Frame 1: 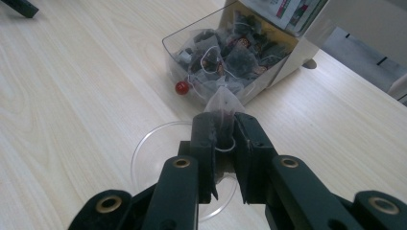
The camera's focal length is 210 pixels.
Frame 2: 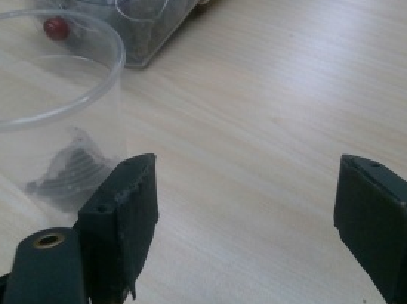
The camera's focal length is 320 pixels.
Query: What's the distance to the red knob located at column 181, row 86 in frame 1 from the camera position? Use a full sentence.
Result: The distance from the camera to the red knob located at column 181, row 86 in frame 1 is 0.258 meters.
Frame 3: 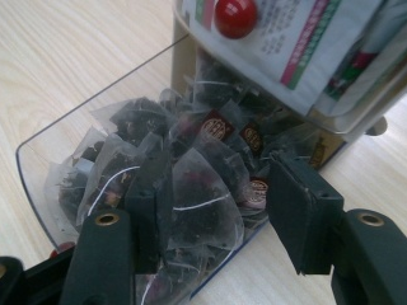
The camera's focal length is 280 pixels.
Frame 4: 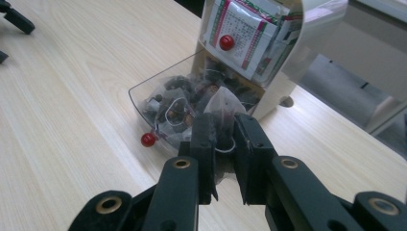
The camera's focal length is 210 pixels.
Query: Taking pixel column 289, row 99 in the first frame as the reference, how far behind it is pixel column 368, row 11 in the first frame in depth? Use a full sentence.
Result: Pixel column 368, row 11 in the first frame is farther from the camera than pixel column 289, row 99 in the first frame by 0.958 meters.
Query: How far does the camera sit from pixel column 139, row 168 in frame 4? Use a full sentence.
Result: Pixel column 139, row 168 in frame 4 has a depth from the camera of 0.260 meters.
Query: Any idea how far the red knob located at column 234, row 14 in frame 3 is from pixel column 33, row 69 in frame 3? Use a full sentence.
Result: The red knob located at column 234, row 14 in frame 3 and pixel column 33, row 69 in frame 3 are 0.243 meters apart.
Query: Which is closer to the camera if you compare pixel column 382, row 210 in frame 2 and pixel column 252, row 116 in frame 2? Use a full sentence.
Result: Measured from the camera, the closer of pixel column 382, row 210 in frame 2 and pixel column 252, row 116 in frame 2 is pixel column 382, row 210 in frame 2.
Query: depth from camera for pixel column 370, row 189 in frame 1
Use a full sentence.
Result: Pixel column 370, row 189 in frame 1 lies at roughly 0.274 meters from the camera.
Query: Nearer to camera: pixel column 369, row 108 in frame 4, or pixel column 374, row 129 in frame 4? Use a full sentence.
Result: Comparing pixel column 369, row 108 in frame 4 with pixel column 374, row 129 in frame 4, the nearer to the camera is pixel column 374, row 129 in frame 4.
